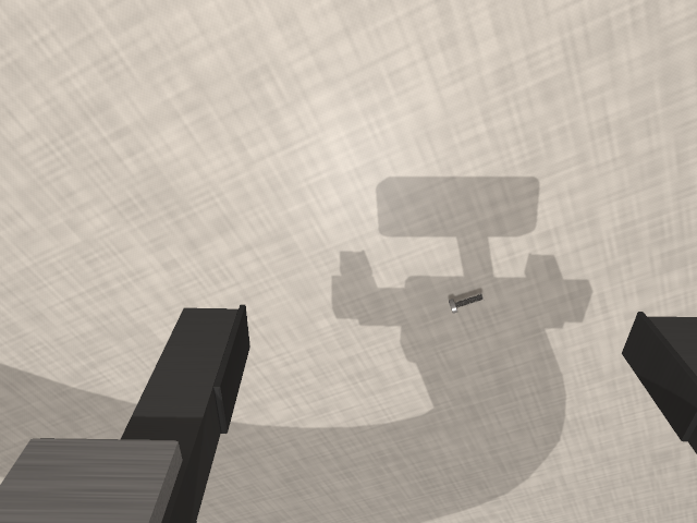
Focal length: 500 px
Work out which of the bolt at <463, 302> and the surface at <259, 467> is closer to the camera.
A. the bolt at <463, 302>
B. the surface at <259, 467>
A.
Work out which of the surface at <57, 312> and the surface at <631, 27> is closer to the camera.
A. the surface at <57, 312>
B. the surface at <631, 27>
B.
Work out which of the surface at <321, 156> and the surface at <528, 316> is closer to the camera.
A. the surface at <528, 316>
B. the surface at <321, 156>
B.
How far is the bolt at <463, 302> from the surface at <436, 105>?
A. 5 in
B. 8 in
A.
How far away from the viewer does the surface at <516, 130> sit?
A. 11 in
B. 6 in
A.
